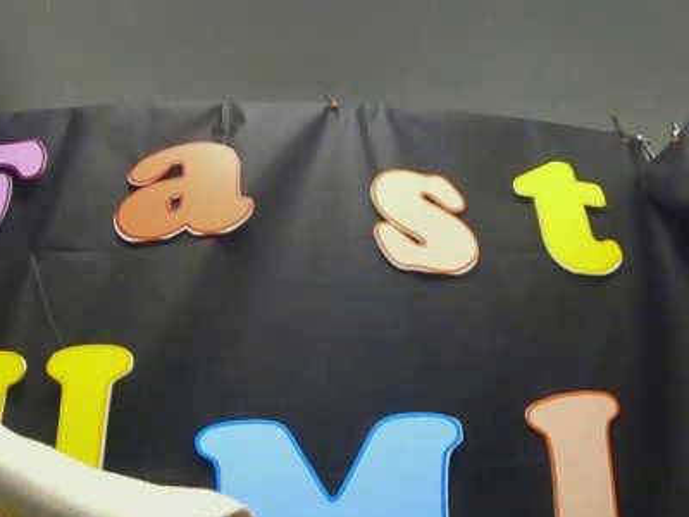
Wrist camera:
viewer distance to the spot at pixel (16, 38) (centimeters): 197.9
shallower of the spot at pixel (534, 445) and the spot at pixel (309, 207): spot at pixel (534, 445)
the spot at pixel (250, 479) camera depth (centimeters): 57.2
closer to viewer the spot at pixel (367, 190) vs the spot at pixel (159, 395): spot at pixel (159, 395)
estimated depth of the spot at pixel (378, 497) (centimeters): 57.7
